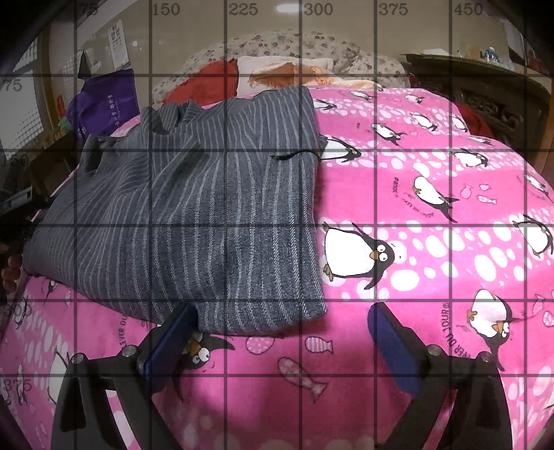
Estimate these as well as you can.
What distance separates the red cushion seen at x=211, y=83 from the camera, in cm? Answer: 68.9cm.
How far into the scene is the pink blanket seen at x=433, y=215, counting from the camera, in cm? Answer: 14.4cm.
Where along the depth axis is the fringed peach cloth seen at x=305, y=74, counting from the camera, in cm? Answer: 54.7cm.
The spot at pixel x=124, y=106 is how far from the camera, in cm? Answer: 51.9cm.
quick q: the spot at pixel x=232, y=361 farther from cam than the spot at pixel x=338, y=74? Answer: No.
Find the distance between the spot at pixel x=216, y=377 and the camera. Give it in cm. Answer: 8.2cm.
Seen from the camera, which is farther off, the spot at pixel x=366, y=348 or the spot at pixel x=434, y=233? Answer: The spot at pixel x=434, y=233.
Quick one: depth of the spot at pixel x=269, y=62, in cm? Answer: 61.8cm.
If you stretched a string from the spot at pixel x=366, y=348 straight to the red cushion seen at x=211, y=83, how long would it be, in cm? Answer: 100.3cm.
